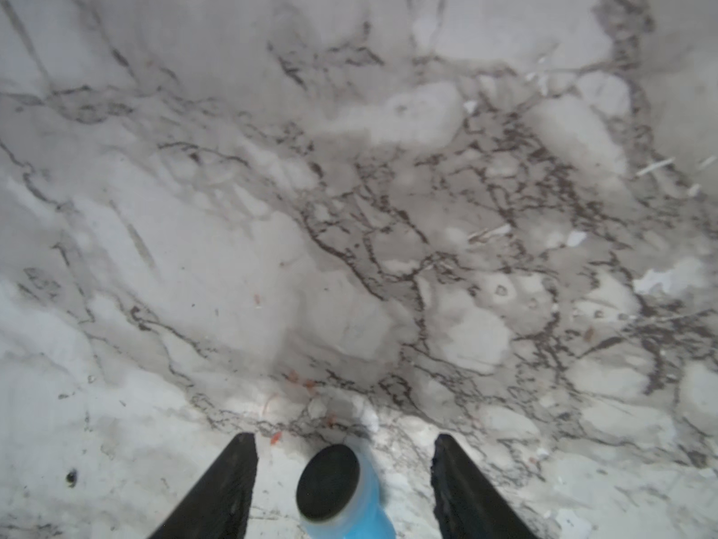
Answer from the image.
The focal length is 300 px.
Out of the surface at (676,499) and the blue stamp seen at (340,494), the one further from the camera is the surface at (676,499).
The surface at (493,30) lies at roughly 95 millimeters from the camera.
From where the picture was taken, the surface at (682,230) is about 104 millimeters away.
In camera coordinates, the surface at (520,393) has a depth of 110 millimeters.
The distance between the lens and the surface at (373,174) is 100 millimeters.
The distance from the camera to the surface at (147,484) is 112 millimeters.
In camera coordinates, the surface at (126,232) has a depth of 100 millimeters.
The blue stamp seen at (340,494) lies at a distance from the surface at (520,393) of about 70 millimeters.
